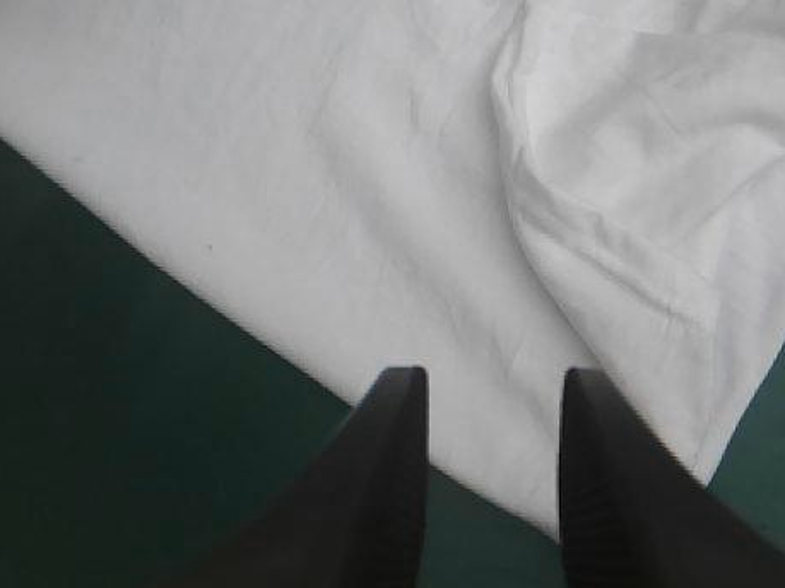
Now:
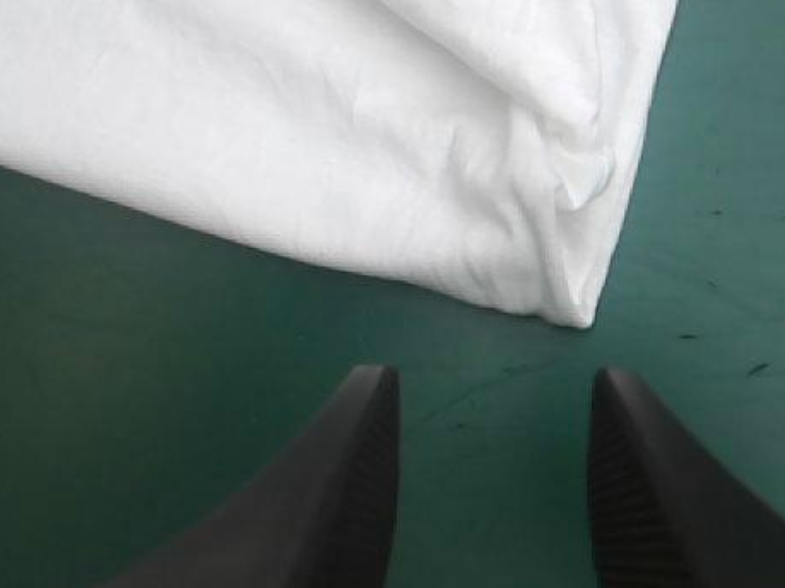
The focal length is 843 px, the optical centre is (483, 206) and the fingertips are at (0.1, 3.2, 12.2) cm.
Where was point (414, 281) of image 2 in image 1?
[528, 523]
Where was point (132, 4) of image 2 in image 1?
[359, 223]
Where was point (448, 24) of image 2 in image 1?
[603, 346]
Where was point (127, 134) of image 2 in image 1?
[336, 331]
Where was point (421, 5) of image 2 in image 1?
[584, 321]
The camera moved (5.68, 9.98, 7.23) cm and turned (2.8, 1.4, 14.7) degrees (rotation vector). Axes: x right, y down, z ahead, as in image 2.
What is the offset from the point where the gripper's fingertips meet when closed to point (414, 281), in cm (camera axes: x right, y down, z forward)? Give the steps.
Match in image 1: (528, 523)
Lens distortion: small
With the camera's turn undone = (528, 523) rotated by (-2.8, -1.4, -14.7) degrees = (594, 550)
Shift in y = 550 - 281 = 269 px
Pixels from centre = 550 - 206 = 344 px
Depth = (focal length × move down - pixels from centre × move ahead) / shift = (843 × 9.98 - 344 × 7.23) / 269 = (8413.14 - 2487.12) / 269 = 5926.02 / 269 = 22.0 cm
Right of the camera = (x - centre x) × depth / focal length = (414 - 483) × 22.0 / 843 = -1.8 cm
Down from the camera = (y - centre y) × depth / focal length = (281 - 206) × 22.0 / 843 = 2.0 cm
From the fingertips = (right, down, depth) - fingertips = (-1.8, 2.0, 22.0) - (0.1, 3.2, 12.2) = (-1.9, -1.2, 9.8) cm
Would the fingertips close on that exact spot? no
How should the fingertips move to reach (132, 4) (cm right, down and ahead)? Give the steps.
Match in image 1: (359, 223)
Lens distortion: small
With the camera's turn undone = (359, 223) rotated by (-2.8, -1.4, -14.7) degrees = (351, 298)
Shift in y = 298 - 4 = 294 px
Pixels from centre = 298 - 206 = 92 px
Depth = (focal length × move down - pixels from centre × move ahead) / shift = (843 × 9.98 - 92 × 7.23) / 294 = (8413.14 - 665.16) / 294 = 7747.98 / 294 = 26.4 cm
Right of the camera ≈ -10.8 cm
Down from the camera ≈ -6.3 cm
From the fingertips = (right, down, depth) - fingertips = (-10.8, -6.3, 26.4) - (0.1, 3.2, 12.2) = (-10.9, -9.5, 14.2) cm
Would the fingertips close on that exact spot? no
